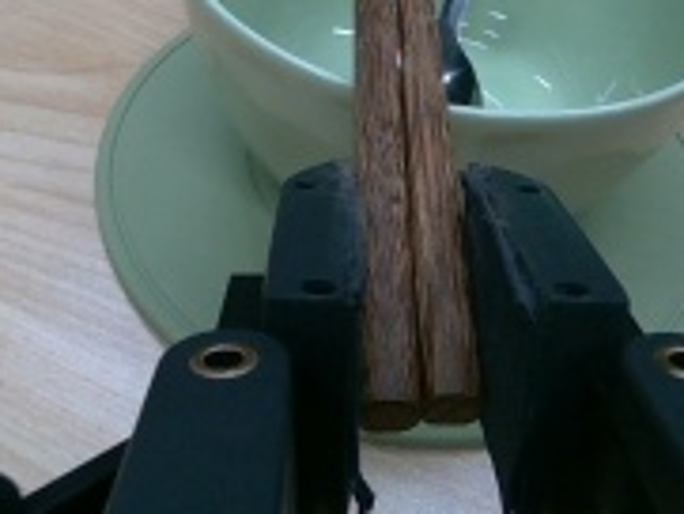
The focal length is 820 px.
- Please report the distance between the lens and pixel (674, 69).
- 0.180 m
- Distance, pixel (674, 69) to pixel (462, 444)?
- 0.094 m
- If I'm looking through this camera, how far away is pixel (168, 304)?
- 0.182 m
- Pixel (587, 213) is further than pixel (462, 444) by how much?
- 0.037 m
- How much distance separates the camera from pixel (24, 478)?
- 0.160 m
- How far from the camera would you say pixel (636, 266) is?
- 0.197 m
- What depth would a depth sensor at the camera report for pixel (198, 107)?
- 0.221 m
